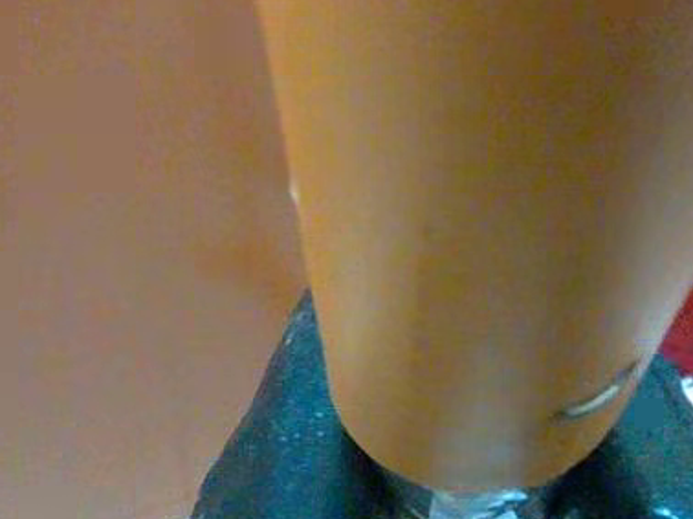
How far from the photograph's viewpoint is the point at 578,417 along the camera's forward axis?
60mm

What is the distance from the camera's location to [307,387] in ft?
0.224

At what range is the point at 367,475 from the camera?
65 millimetres

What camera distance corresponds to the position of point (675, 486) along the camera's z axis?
61 mm

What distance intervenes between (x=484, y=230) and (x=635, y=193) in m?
0.010

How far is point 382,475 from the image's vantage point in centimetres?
6.8

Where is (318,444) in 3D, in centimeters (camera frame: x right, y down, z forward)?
(-0.2, 1.6, 6.4)

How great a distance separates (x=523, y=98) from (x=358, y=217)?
0.016 metres

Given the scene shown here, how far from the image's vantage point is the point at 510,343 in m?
0.058

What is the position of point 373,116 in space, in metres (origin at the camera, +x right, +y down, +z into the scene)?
(0.002, -0.009, 0.048)

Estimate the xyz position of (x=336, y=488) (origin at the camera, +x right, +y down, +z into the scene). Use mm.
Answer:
(-1, 19, 61)

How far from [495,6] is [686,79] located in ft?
0.040

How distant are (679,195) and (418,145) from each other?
0.018 meters

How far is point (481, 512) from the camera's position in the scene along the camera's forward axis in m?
0.069

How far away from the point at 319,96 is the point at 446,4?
12mm

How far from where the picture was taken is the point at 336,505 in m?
0.060

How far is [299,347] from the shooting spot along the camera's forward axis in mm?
74
